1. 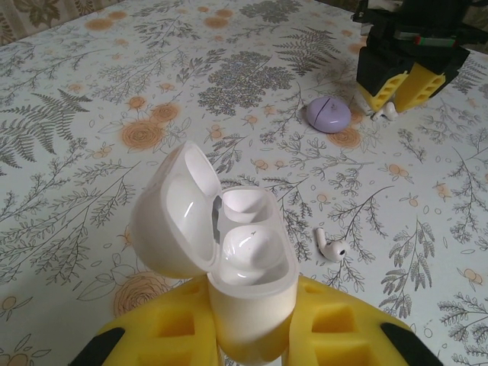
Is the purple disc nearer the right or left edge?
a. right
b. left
a
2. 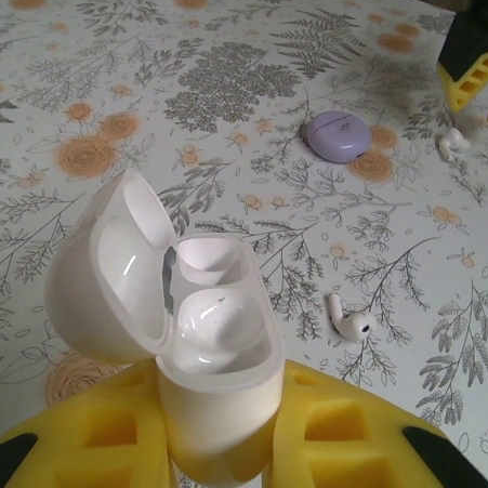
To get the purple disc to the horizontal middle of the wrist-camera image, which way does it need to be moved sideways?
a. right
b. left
b
